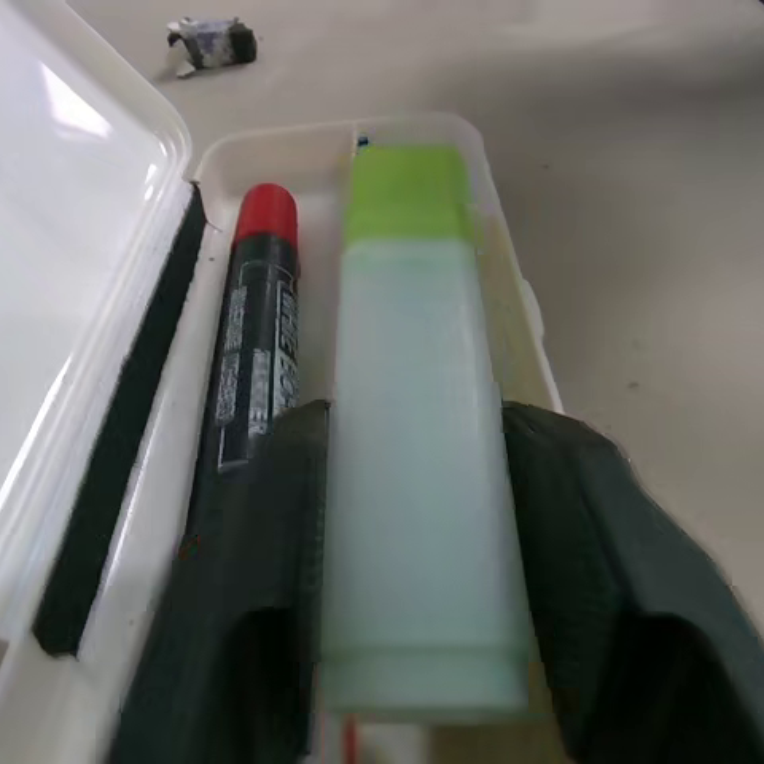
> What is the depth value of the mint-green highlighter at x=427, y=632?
72 mm
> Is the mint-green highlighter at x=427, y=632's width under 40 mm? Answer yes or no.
yes
